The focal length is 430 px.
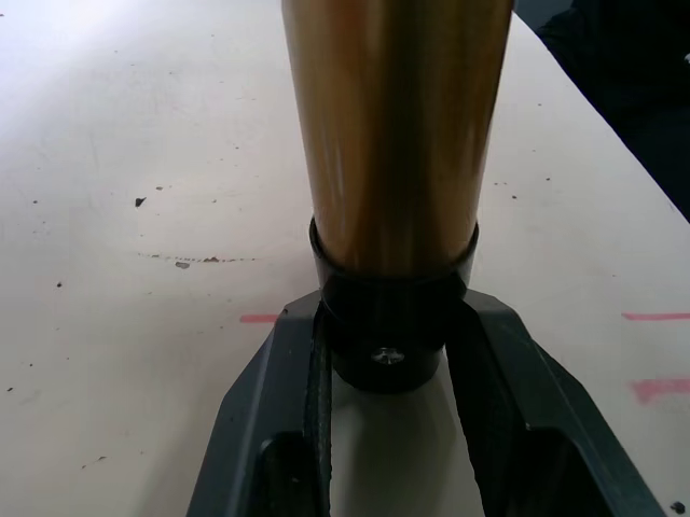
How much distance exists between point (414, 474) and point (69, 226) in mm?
114

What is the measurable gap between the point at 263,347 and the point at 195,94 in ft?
0.444

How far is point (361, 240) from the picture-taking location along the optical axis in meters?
0.062

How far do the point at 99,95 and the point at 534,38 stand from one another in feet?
0.688

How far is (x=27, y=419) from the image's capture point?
0.277 feet

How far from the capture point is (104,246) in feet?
0.383

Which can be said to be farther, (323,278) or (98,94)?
(98,94)

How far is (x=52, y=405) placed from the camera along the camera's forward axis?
0.086m

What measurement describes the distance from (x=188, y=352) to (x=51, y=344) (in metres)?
0.032

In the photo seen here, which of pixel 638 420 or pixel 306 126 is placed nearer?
pixel 306 126

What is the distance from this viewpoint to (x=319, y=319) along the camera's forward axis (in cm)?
8.2

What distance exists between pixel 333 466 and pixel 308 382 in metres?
0.026

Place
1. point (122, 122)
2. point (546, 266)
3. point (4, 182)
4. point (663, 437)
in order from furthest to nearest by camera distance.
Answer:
point (122, 122), point (4, 182), point (546, 266), point (663, 437)

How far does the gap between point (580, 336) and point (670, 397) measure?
20 millimetres

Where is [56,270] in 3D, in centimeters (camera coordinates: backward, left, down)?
(-11.1, 7.6, 0.4)

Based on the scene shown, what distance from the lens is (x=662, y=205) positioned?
0.128 meters

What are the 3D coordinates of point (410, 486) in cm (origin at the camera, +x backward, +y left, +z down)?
(-7.6, -1.1, 4.1)

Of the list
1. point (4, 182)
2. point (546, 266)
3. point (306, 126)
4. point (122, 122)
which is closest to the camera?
point (306, 126)

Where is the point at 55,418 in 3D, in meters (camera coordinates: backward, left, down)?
(-0.084, 0.059, 0.033)

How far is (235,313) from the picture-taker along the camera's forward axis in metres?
0.102

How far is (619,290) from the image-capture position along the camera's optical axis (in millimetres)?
106

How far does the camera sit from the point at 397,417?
8.4 centimetres

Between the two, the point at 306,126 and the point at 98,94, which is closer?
the point at 306,126
